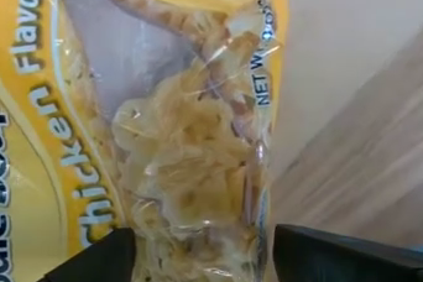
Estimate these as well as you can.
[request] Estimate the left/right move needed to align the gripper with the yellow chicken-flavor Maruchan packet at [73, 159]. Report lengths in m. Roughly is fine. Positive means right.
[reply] -0.03
